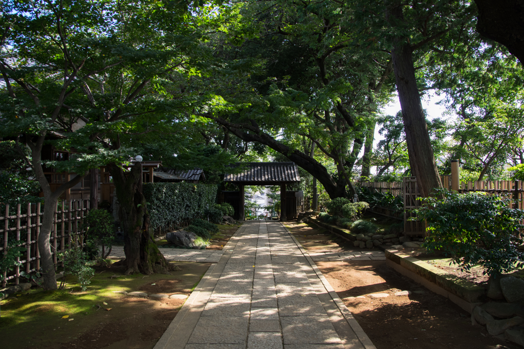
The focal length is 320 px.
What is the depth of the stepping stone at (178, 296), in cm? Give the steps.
Endpoints: (169, 296), (188, 296)
True size: about 28.8 cm
Size in the image = 188 - 169 = 19 px
Distance = focal length * true size / size in the image = 320 * 28.8 / 19 = 485.1 cm
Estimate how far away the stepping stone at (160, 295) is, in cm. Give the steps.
Endpoints: (149, 296), (169, 296)
True size: about 30.4 cm
Size in the image = 169 - 149 = 20 px
Distance = focal length * true size / size in the image = 320 * 30.4 / 20 = 486.4 cm
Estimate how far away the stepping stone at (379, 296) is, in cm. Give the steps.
Endpoints: (368, 296), (389, 295)
True size: about 33.6 cm
Size in the image = sqrt((389 - 368)^2 + (296 - 295)^2) = 21 px
Distance = focal length * true size / size in the image = 320 * 33.6 / 21 = 512.0 cm
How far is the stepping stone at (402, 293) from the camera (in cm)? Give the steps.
Endpoints: (394, 293), (411, 292)
True size: about 27.9 cm
Size in the image = sqrt((411 - 394)^2 + (293 - 292)^2) = 17 px
Distance = focal length * true size / size in the image = 320 * 27.9 / 17 = 525.2 cm
